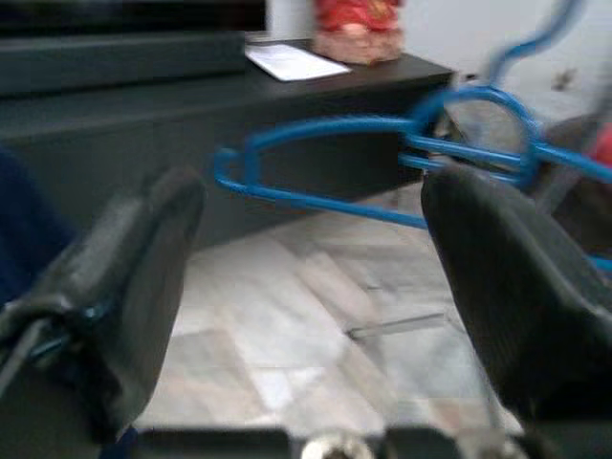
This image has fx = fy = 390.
Give me the range from the camera to the marble floor located at [316, 325]. (in cm) Answer: 97.5 centimetres
Is the spot at [431, 389] in front of the spot at [143, 261], as seen from the camera? Answer yes or no. Answer: no
i need the depth for the spot at [306, 62]
(in cm) Answer: 91.2 centimetres
